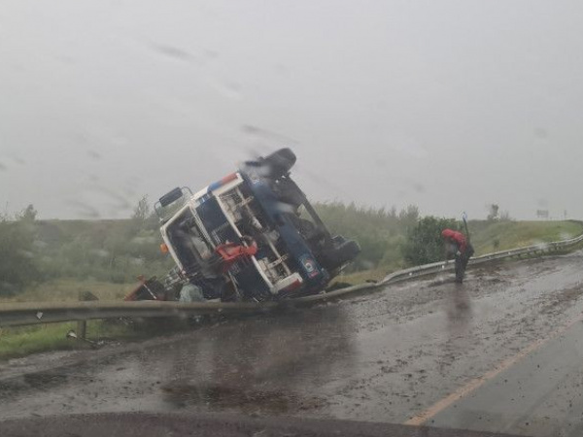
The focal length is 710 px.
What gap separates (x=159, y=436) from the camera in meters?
4.87

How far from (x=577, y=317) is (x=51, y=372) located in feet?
27.2

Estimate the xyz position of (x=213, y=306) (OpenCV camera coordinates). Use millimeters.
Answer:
(-1356, 1524, 12232)

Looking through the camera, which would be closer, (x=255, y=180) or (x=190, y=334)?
(x=190, y=334)

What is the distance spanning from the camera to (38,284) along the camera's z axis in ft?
90.6

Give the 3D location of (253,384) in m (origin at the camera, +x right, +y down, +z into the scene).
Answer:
(-0.38, 1.66, 7.07)

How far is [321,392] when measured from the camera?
664 cm

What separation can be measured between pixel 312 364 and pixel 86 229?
30.3 m

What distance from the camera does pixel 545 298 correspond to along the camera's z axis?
1451cm

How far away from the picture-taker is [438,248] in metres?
28.8

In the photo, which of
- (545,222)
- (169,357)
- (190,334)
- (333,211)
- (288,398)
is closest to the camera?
(288,398)

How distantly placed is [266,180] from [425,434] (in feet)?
29.5

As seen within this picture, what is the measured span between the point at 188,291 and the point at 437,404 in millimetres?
7201

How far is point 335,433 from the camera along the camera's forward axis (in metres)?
5.08

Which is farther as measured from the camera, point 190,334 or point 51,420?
point 190,334

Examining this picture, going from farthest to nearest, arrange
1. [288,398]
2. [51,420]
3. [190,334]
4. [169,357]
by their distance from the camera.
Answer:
[190,334] → [169,357] → [288,398] → [51,420]

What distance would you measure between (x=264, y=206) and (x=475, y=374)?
6472mm

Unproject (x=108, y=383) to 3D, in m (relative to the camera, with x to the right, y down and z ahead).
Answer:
(-1.86, 1.67, 7.12)

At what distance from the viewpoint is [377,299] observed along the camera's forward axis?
15.6m

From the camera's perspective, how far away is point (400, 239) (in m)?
35.7

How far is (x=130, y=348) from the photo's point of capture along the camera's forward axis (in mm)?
9496

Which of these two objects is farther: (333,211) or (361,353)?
(333,211)

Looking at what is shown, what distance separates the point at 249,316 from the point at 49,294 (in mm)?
10398
